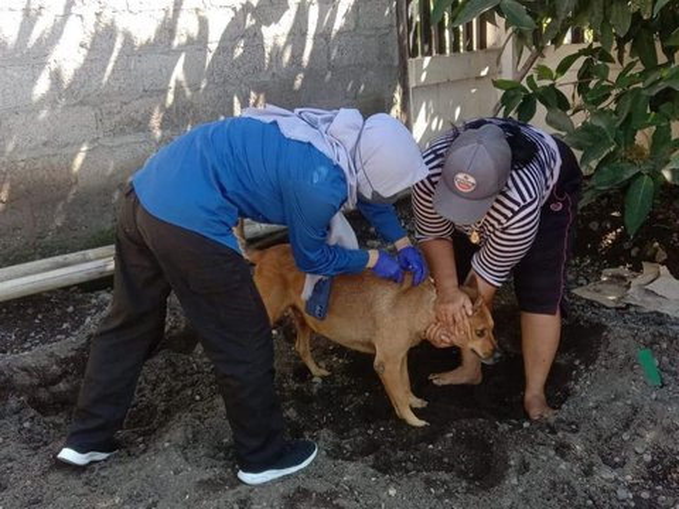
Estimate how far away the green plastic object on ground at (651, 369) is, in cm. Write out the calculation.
Edge pixels: (642, 347), (658, 386)
Real span ≈ 21.0 cm
Apparent span = √((658 − 642)² + (386 − 347)²) = 42 px
Focal length ≈ 740 px
Depth = focal length × real span ÷ apparent span = 740 × 21.0 ÷ 42 = 370.0 cm
